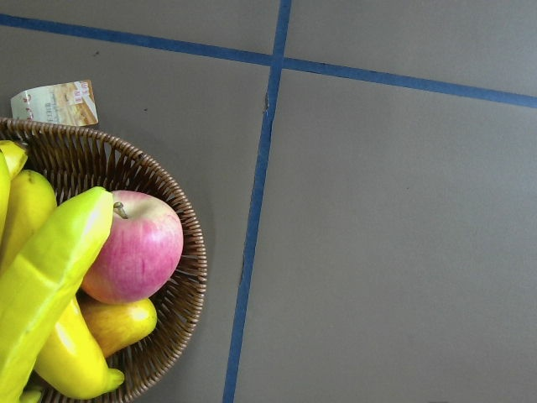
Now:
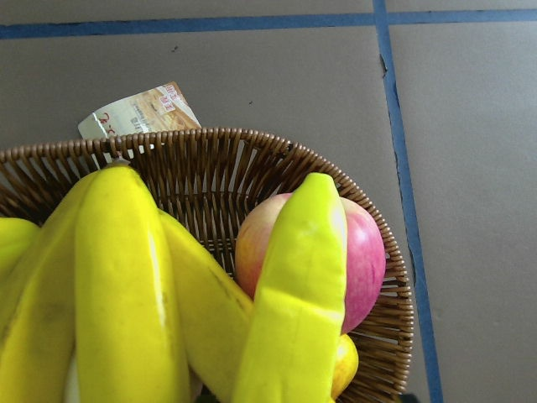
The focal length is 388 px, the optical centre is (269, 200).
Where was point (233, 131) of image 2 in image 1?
[99, 134]
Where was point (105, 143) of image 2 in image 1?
[4, 122]
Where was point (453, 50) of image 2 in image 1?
[335, 102]
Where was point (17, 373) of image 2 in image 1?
out of view
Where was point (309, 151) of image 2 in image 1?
[154, 163]
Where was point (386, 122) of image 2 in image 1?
[254, 151]
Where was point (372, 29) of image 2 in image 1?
[267, 69]
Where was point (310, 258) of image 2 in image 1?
[50, 244]
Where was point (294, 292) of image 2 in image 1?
[33, 263]
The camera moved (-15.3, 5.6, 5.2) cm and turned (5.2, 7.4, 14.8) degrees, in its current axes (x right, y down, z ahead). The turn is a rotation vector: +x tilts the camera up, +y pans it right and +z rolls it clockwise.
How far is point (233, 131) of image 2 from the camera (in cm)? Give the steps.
Same point in image 1: (99, 134)
Lens distortion: small
Corrected for the turn = (99, 134) rotated by (-5.2, -7.4, -14.8) degrees = (29, 221)
Parallax in x = 29 - 233 = -204 px
Pixels from centre = 29 - 269 = -240 px
Depth = (focal length × move right - pixels from centre × move ahead) / parallax = (388 × (-15.3) - (-240) × 5.2) / (-204) = (-5936.4 - (-1248)) / (-204) = -4688.4 / (-204) = 23.0 cm
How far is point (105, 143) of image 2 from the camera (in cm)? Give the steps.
Same point in image 1: (4, 122)
Lens distortion: small
Corrected for the turn = (4, 122) rotated by (-5.2, -7.4, -14.8) degrees = (-83, 235)
Parallax in x = -83 - 105 = -188 px
Pixels from centre = -83 - 269 = -352 px
Depth = (focal length × move right - pixels from centre × move ahead) / parallax = (388 × (-15.3) - (-352) × 5.2) / (-188) = (-5936.4 - (-1830.4)) / (-188) = -4106 / (-188) = 21.8 cm
